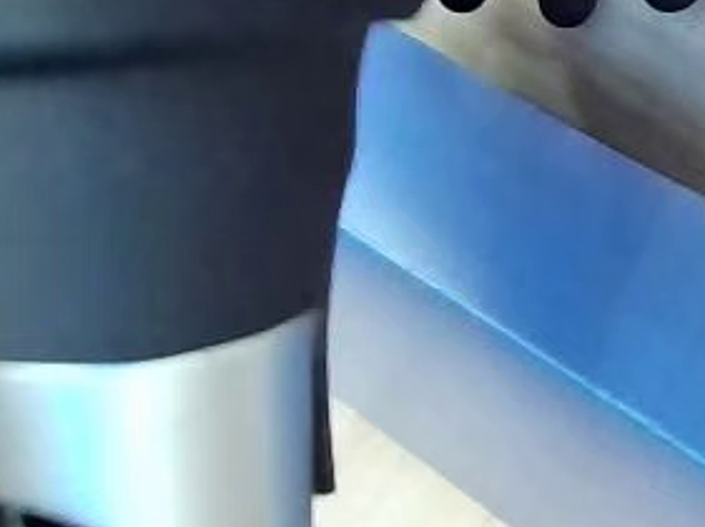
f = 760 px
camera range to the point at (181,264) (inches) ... 2.3
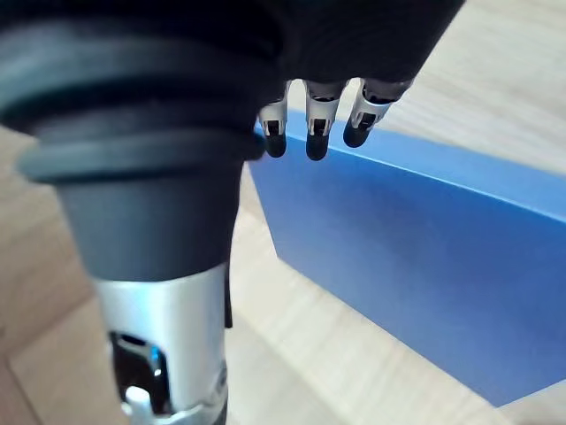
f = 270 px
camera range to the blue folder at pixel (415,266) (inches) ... 8.2
